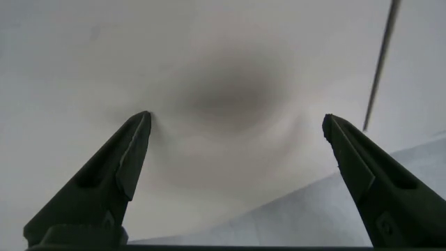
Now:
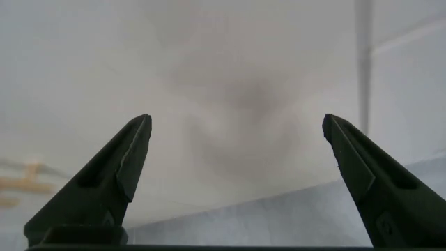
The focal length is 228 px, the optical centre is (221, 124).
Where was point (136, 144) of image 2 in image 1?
on the gripper
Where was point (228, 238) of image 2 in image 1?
[213, 236]
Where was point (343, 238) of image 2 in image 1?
[335, 230]
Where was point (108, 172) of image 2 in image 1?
on the gripper
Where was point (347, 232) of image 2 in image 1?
[339, 223]
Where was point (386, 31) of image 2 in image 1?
out of view
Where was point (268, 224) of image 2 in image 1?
[256, 219]
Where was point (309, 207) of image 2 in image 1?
[298, 198]
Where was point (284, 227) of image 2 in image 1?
[273, 221]
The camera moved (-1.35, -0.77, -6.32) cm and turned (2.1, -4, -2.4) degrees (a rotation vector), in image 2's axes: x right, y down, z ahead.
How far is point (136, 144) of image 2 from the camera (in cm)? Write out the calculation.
Match in image 1: it moves with the camera, so can't triangulate
Depth ≈ 10.5 cm
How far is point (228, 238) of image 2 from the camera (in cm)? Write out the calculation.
Match in image 1: (213, 236)
Lens distortion: small
Without the rotation = (213, 236) rotated by (-2.1, 4, 2.4) degrees = (224, 246)
Shift in y = 246 - 238 = 8 px, too small to triangulate
Depth ≈ 71.3 cm
